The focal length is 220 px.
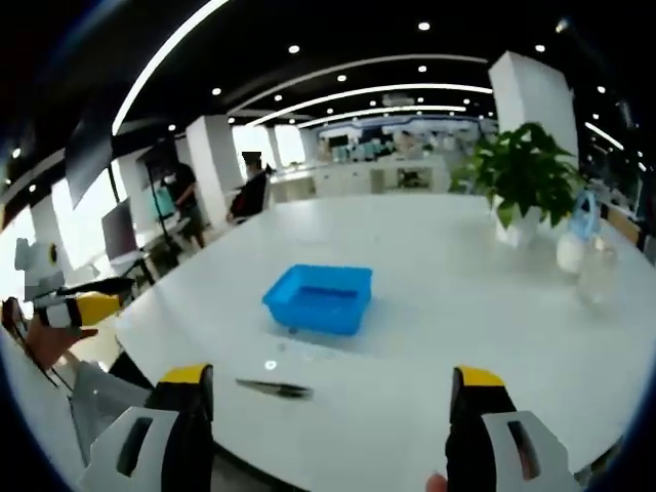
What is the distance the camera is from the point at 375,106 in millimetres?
4390

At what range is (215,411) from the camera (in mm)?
218

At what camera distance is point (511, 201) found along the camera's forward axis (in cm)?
35.3

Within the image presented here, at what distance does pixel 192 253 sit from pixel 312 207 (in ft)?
5.671

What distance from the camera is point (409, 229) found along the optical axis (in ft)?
2.108

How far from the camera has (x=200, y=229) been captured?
2.222 m

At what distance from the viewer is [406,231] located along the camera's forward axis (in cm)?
63.0

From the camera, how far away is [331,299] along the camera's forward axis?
406 mm

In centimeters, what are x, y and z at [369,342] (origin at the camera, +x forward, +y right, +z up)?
(30.4, 5.7, -12.2)

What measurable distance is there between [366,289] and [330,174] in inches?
100.95

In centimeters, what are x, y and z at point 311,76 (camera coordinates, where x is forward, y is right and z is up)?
(256.7, -32.1, 298.7)

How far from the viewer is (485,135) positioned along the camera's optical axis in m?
3.341

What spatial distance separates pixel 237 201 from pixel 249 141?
3.580m

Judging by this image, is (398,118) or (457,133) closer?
(457,133)

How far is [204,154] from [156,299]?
141.05 inches

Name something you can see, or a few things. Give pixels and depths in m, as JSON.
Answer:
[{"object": "container", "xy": [317, 298], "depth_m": 0.414}, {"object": "tweezers", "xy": [275, 387], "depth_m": 0.255}]

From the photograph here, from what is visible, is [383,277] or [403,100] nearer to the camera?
[383,277]

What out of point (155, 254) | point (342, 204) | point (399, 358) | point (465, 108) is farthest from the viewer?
point (465, 108)
